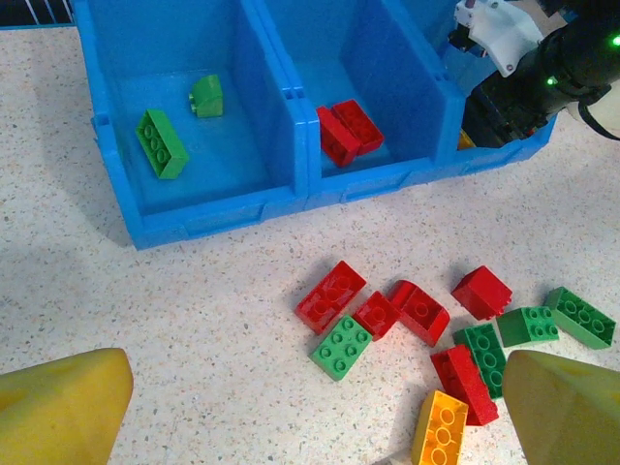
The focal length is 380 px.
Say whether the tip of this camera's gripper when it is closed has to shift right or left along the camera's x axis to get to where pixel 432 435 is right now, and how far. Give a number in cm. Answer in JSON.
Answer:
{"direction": "right", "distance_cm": 9.8}

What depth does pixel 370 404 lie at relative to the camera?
0.324 meters

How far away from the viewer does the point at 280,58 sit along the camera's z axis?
329mm

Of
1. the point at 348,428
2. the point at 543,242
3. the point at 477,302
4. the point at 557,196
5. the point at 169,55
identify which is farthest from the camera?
the point at 557,196

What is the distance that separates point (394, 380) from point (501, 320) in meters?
0.131

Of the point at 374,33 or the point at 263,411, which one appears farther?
the point at 374,33

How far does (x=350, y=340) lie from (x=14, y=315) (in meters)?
0.275

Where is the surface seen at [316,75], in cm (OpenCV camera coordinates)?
(0.8, -20.2, 48.4)

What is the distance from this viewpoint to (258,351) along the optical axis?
0.326 meters

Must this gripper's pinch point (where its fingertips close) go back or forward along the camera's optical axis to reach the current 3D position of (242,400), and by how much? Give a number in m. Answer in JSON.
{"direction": "forward", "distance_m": 0.213}

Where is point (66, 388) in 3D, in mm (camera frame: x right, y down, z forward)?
(-46, 30, 71)

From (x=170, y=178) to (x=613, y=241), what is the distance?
1.738 feet

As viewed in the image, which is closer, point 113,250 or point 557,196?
point 113,250

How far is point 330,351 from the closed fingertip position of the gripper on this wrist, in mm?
234

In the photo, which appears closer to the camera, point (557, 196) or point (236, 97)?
point (236, 97)

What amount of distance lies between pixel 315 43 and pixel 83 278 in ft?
1.225

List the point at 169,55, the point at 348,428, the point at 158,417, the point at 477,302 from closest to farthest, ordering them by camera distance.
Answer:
1. the point at 158,417
2. the point at 348,428
3. the point at 477,302
4. the point at 169,55

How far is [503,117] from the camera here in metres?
0.337

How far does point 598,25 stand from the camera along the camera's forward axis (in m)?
0.251

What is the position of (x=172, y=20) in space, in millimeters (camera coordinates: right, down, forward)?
(-140, -216, 383)

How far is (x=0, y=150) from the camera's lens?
1.175ft

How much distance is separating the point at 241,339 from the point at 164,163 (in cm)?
18.3

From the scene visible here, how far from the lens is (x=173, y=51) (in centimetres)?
41.3

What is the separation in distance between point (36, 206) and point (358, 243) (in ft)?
1.009

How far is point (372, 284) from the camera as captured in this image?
37.5 cm

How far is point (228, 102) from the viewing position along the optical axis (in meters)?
0.435

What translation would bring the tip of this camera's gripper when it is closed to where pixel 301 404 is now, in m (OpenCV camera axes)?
(-0.008, 0.110, 0.220)
